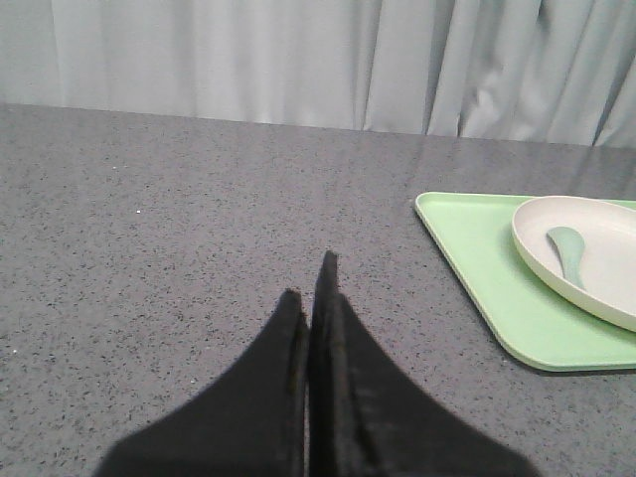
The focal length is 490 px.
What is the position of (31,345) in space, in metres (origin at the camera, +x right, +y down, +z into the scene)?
(-0.194, 0.087, 0.331)

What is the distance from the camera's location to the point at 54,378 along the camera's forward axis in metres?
0.311

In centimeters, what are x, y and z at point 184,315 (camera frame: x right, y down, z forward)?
(-10.3, 7.6, 37.3)

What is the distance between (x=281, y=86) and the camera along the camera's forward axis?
2.408 feet

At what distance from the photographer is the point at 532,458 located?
0.997 feet

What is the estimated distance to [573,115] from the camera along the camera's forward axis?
82.9 cm

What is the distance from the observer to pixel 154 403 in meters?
0.304

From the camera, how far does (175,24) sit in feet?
2.198

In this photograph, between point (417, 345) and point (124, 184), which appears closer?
point (417, 345)

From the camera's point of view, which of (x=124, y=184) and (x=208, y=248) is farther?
(x=124, y=184)

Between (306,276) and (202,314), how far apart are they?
3.91 inches

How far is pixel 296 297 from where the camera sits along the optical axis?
119 mm

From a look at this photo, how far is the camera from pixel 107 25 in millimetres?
657

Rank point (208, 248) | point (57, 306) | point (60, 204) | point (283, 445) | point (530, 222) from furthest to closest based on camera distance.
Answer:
point (530, 222) > point (60, 204) > point (208, 248) > point (57, 306) > point (283, 445)

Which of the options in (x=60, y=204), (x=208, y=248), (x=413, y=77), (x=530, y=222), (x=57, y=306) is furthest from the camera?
(x=413, y=77)

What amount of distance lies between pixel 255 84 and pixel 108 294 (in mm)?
436

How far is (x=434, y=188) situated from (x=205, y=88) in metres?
0.365

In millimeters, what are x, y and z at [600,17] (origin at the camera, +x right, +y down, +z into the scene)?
(427, -302, 744)

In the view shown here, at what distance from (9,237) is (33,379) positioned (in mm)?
173

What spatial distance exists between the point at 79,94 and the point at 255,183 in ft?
1.054

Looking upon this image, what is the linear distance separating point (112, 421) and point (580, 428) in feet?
0.984

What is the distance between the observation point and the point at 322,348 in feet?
0.342

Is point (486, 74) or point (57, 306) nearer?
point (57, 306)
